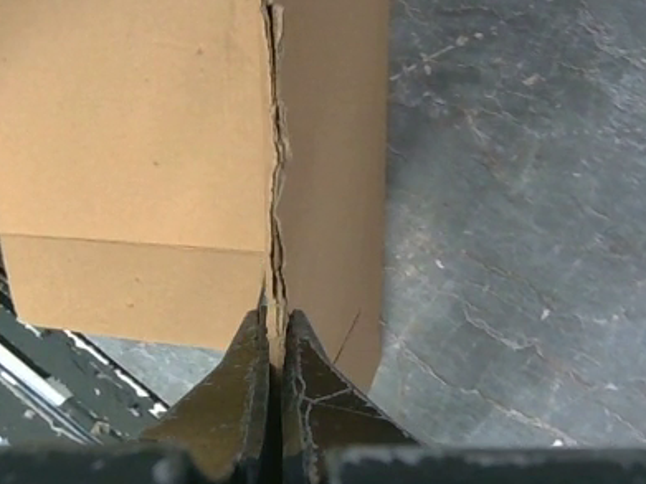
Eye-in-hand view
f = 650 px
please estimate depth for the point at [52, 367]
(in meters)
0.418 m

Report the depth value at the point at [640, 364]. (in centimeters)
33.7 cm

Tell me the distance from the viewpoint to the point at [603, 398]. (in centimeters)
34.7 cm

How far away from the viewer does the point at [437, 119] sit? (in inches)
12.5 in

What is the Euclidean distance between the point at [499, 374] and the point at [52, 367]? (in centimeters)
28.4 cm

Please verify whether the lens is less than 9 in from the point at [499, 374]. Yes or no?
No

